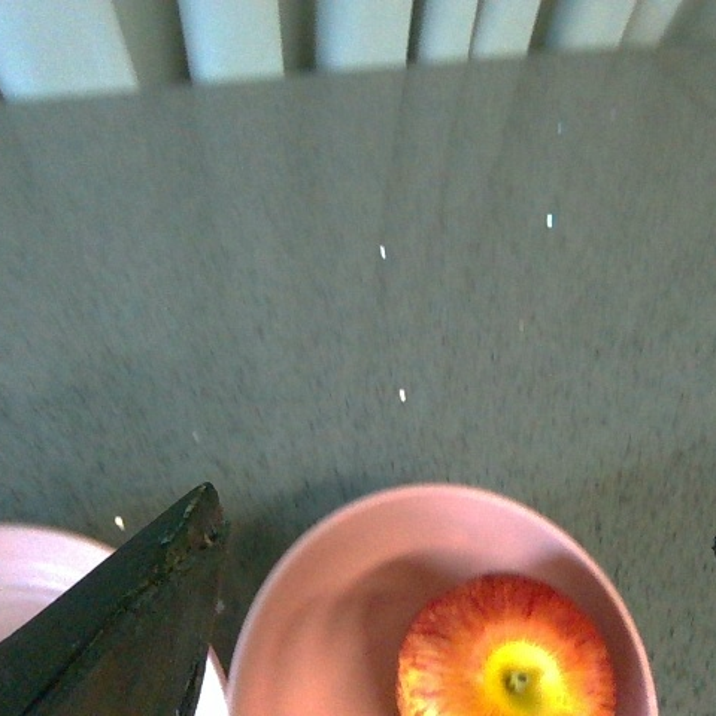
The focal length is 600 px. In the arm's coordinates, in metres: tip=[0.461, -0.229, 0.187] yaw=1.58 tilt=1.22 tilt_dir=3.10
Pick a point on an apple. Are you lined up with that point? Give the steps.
Apple: pixel (503, 645)
Going straight down, the gripper lands at: (365, 688)
Error right in the image ≈ 0.037 m
Error up in the image ≈ 0.002 m
Image right, in the arm's axes = (cos(yaw), sin(yaw)) = (cos(1.58), sin(1.58)) = (-0.009, 1.000)
Image up, in the arm's axes = (-sin(yaw), cos(yaw)) = (-1.000, -0.009)
Move = error right × image right + error up × image up = 0.037 × (-0.009, 1.000) + 0.002 × (-1.000, -0.009) = (-0.002, 0.037) m
Target = tip + move = (0.461, -0.229) + (-0.002, 0.037) = (0.459, -0.192) m
Length of the move = √((-0.002)² + 0.037²) = 0.037 m
Lined up (within 0.02 m)? 0.037 ≥ 0.02, so no
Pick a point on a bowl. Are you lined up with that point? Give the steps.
Bowl: pixel (334, 610)
Going straight down, the gripper lands at: (365, 688)
Error right in the image ≈ -0.014 m
Error up in the image ≈ 0.021 m
Image right, in the arm's axes = (cos(yaw), sin(yaw)) = (cos(1.58), sin(1.58)) = (-0.009, 1.000)
Image up, in the arm's axes = (-sin(yaw), cos(yaw)) = (-1.000, -0.009)
Move = error right × image right + error up × image up = -0.014 × (-0.009, 1.000) + 0.021 × (-1.000, -0.009) = (-0.021, -0.014) m
Target = tip + move = (0.461, -0.229) + (-0.021, -0.014) = (0.440, -0.243) m
Length of the move = √((-0.021)² + (-0.014)²) = 0.025 m
Lined up (within 0.02 m)? 0.025 ≥ 0.02, so no
